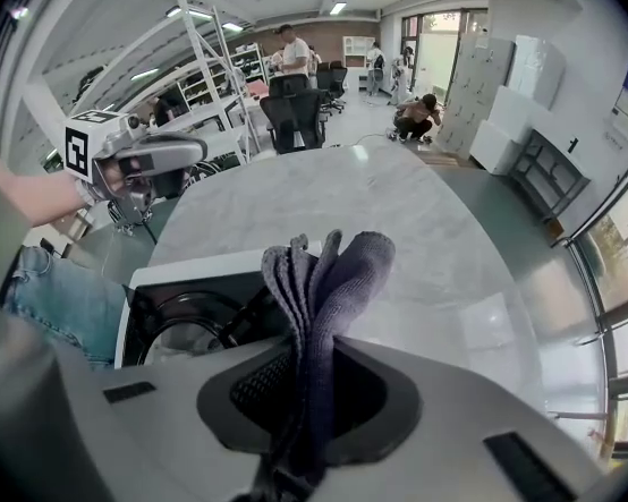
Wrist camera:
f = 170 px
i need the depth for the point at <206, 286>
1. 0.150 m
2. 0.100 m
1

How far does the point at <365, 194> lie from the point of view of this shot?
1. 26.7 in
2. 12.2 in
2

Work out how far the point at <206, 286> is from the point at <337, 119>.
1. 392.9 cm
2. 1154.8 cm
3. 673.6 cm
1

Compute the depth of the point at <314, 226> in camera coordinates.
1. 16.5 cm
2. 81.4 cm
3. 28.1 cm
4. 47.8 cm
3

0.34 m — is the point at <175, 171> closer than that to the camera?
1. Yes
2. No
1

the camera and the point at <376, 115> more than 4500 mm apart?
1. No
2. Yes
1

